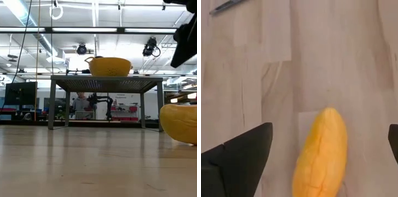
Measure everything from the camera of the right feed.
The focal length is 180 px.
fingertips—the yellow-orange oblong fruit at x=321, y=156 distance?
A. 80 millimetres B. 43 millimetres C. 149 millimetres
A
